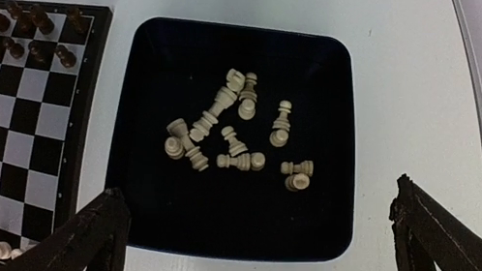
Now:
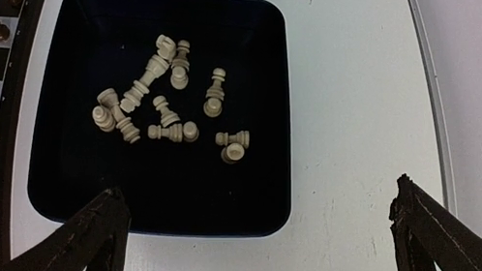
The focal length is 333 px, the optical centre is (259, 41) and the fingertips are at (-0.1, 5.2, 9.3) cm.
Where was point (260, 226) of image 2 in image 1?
[322, 252]
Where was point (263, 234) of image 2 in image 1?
[324, 259]
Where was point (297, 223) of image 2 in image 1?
[353, 247]
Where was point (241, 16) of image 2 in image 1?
[308, 52]
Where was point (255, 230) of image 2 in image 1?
[316, 255]
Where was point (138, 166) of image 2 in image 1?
[205, 192]
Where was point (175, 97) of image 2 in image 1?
[242, 127]
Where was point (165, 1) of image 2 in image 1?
[234, 36]
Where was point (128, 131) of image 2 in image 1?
[197, 159]
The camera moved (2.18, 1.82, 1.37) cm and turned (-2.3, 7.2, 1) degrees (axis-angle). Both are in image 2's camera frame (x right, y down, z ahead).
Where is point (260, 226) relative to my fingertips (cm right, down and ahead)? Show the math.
Same point in image 1: (322, 252)
Lens distortion: too large to triangulate
Depth ≈ 21.5 cm
Right of the camera ≈ 0.1 cm
Down from the camera ≈ 13.4 cm
Offset = (right, down, depth) - fingertips = (0.1, 13.4, 21.5) - (-0.1, 5.2, 9.3) = (0.2, 8.2, 12.2) cm
If I closed now, would that point be between the fingertips? no
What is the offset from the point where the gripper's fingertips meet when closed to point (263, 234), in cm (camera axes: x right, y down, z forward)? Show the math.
Same point in image 1: (324, 259)
Lens distortion: too large to triangulate
Depth ≈ 19.6 cm
Right of the camera ≈ 0.3 cm
Down from the camera ≈ 12.9 cm
Offset = (right, down, depth) - fingertips = (0.3, 12.9, 19.6) - (-0.1, 5.2, 9.3) = (0.4, 7.7, 10.3) cm
If I closed now, would that point be between the fingertips? no
